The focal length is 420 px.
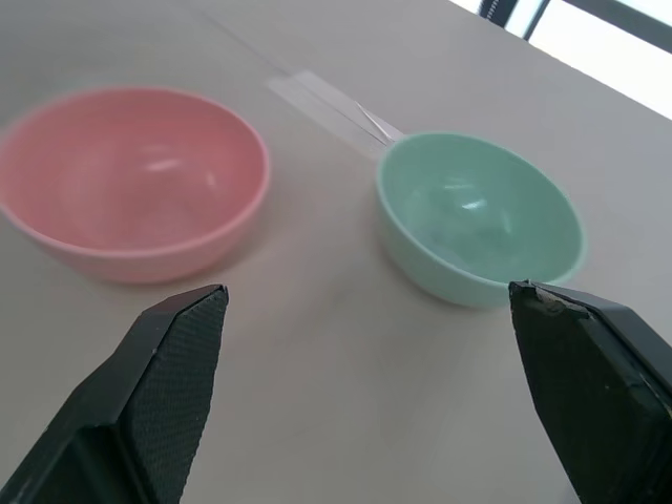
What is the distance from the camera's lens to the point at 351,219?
303 millimetres

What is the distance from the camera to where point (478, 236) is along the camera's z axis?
0.971ft

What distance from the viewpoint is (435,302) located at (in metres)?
0.274

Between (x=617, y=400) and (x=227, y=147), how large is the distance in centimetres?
25.1

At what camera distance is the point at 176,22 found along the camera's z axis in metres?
0.431

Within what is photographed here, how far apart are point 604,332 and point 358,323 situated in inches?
7.28

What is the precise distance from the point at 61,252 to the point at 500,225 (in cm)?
27.0

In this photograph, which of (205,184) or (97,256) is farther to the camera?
(205,184)

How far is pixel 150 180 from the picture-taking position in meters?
0.272

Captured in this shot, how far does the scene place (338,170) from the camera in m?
0.333

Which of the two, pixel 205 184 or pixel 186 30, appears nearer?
pixel 205 184

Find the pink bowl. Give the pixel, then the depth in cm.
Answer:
(137,177), 26.9 cm

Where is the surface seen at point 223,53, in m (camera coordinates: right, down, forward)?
(-0.107, -0.197, 0.409)

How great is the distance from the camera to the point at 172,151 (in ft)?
0.912

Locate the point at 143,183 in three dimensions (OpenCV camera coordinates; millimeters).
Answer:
(-122, -45, 269)

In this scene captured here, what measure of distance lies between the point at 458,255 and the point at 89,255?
0.223 m

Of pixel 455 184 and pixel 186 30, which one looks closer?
pixel 455 184

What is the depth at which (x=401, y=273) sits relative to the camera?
284mm
